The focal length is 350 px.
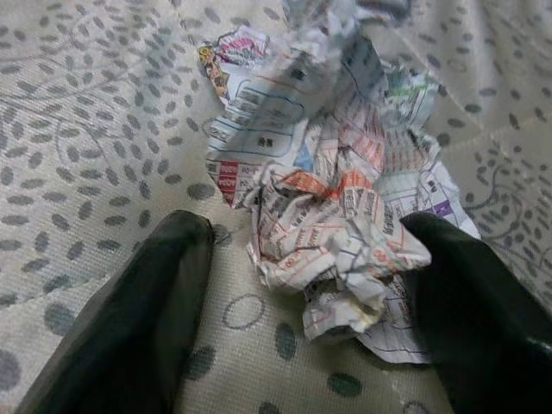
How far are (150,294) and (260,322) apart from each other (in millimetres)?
29

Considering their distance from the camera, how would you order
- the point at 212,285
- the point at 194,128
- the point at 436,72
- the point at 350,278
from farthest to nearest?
1. the point at 436,72
2. the point at 194,128
3. the point at 212,285
4. the point at 350,278

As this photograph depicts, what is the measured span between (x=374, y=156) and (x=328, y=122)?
0.017m

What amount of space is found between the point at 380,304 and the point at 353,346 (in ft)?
0.071

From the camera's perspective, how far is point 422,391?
8.1 cm

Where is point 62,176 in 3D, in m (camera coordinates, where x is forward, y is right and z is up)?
(0.095, -0.058, 0.008)

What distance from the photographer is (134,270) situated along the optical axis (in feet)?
0.237

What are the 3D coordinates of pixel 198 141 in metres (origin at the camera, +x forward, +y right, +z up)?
(0.110, -0.024, 0.020)

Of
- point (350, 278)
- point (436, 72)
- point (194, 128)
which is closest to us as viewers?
point (350, 278)

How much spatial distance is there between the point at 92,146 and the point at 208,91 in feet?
0.138

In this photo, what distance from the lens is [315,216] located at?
8.0 centimetres

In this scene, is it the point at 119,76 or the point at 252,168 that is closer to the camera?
the point at 252,168

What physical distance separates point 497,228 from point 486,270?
5.6cm

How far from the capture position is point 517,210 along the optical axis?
0.117 metres

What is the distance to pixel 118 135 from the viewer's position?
105 mm

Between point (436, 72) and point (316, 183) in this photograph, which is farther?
point (436, 72)

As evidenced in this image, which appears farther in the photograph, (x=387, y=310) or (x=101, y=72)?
(x=101, y=72)

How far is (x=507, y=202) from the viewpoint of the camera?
11.9 centimetres

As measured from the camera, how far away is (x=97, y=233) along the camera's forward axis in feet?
0.292

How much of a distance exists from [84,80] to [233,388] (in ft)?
0.340

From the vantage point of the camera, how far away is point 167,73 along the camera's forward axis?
123 mm

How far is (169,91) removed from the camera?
119mm

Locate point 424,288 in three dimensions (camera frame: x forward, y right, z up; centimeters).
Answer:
(8.5, 3.6, -2.0)
